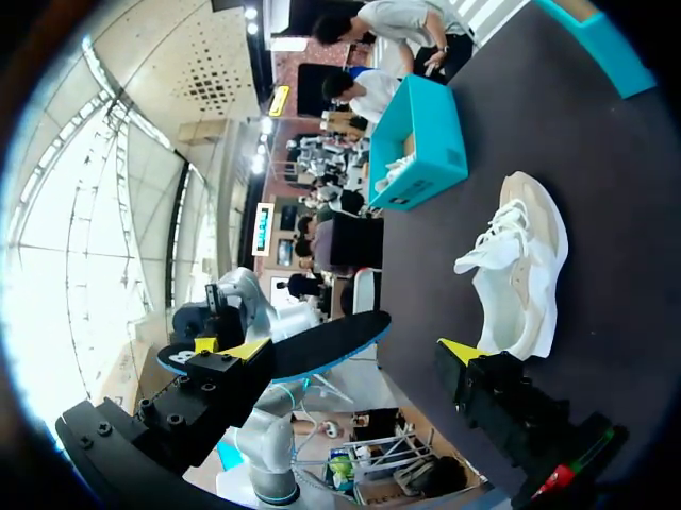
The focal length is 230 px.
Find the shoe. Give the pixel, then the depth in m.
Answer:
(516,271), 0.211 m

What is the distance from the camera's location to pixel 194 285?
5290 millimetres

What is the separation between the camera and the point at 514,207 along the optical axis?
23.9 cm

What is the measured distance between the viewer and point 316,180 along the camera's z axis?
561.8 cm

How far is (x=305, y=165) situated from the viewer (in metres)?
5.024

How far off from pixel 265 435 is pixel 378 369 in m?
0.727

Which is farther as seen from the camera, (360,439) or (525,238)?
(360,439)

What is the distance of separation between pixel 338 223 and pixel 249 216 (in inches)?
230.49

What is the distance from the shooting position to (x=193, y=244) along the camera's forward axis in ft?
17.080

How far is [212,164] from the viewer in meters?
5.007

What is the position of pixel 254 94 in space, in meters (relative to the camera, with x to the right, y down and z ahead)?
(-2.814, -4.692, 4.493)

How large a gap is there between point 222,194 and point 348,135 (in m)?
3.871

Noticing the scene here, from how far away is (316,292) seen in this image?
3.529 meters

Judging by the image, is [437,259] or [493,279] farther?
[437,259]

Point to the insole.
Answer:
(325, 342)

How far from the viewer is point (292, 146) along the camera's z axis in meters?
4.220

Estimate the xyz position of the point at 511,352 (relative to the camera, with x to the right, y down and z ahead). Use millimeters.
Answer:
(196, 114, 215)

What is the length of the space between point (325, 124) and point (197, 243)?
15.841 feet

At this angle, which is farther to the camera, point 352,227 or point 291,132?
point 291,132
